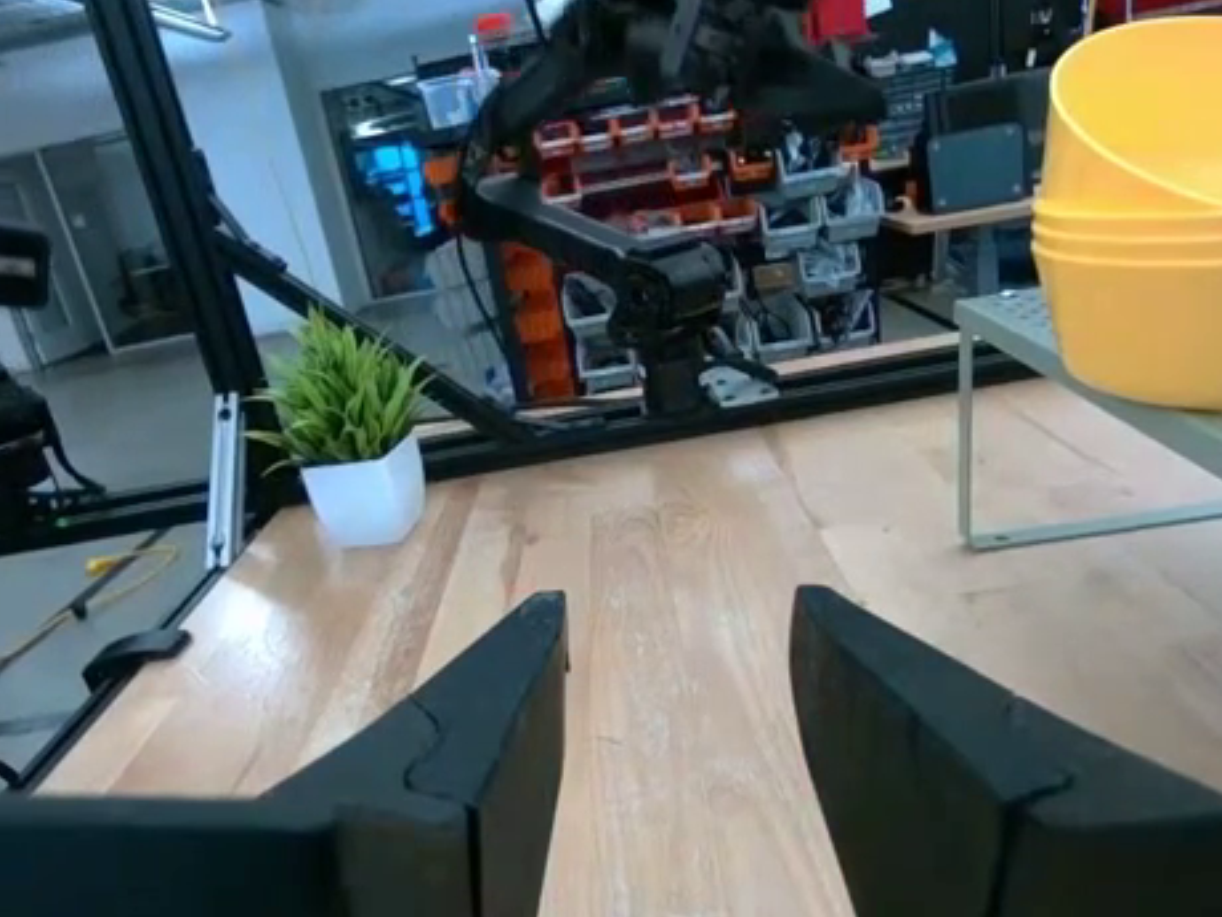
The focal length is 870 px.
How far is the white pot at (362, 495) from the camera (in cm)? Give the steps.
Physical span ≈ 8.0 cm
Edges: (318, 513), (424, 481)
Apparent span = √((424 - 318)² + (513 - 481)²) = 111 px
Distance from the camera = focal length × physical span / apparent span = 870 × 8.0 / 111 = 62.7 cm
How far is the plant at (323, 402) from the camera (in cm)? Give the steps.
Physical span ≈ 10.1 cm
Edges: (272, 379), (403, 438)
Apparent span = √((403 - 272)² + (438 - 379)²) = 144 px
Distance from the camera = focal length × physical span / apparent span = 870 × 10.1 / 144 = 61.0 cm
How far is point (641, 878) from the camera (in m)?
0.300
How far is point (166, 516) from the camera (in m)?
0.751
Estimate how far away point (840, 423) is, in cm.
68.7
